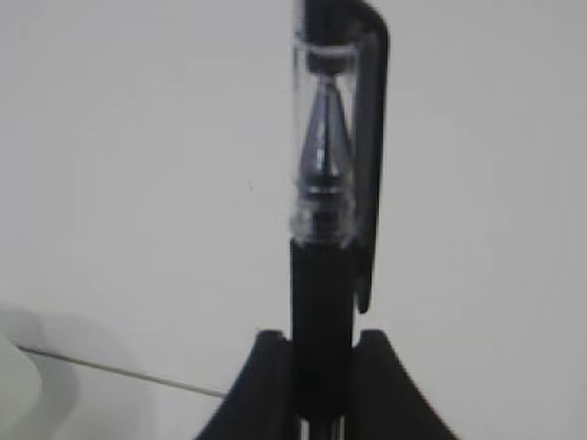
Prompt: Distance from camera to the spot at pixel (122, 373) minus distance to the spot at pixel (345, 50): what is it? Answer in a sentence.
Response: The spot at pixel (122, 373) sits deeper in the scene than the spot at pixel (345, 50), by 31.1 centimeters.

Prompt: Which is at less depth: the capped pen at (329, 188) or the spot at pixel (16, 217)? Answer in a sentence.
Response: Of the two, the capped pen at (329, 188) and the spot at pixel (16, 217), the one nearest the camera is the capped pen at (329, 188).

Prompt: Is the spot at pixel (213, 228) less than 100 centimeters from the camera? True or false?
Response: true

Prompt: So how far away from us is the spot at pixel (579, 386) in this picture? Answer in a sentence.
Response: The camera sees the spot at pixel (579, 386) at a depth of 34.7 centimeters.

